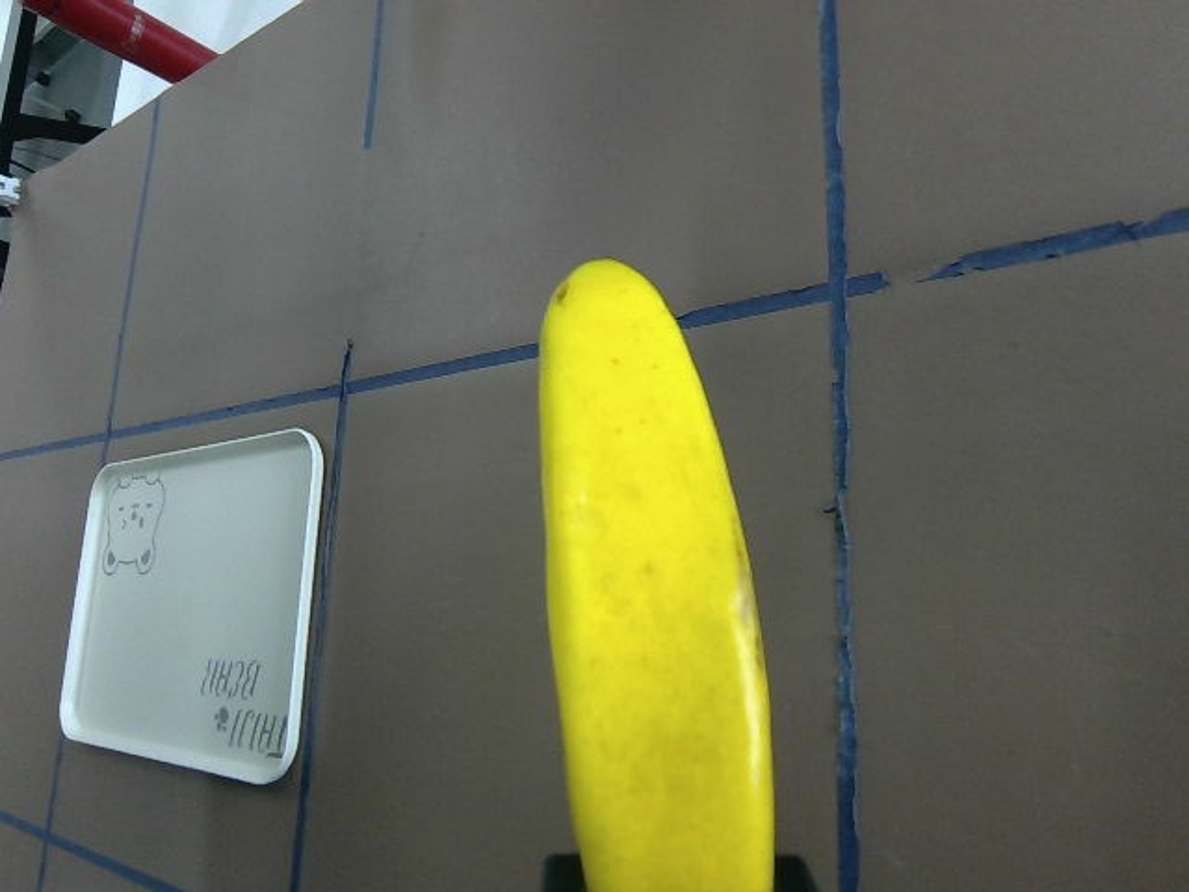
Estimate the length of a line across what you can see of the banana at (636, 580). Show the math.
Physical size ≈ 3.3 cm
Edge pixels: (548, 591), (749, 568)
Size in the image = √((749 - 548)² + (591 - 568)²) = 202 px
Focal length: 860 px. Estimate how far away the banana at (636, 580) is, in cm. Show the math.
Depth = focal length × physical size / size in the image = 860 × 3.3 / 202 = 14.0 cm
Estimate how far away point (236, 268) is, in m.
0.81
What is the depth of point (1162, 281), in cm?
35.1
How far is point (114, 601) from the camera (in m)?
0.83
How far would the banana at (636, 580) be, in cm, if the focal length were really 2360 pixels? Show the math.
Depth = focal length × physical size / size in the image = 2360 × 3.3 / 202 = 38.6 cm
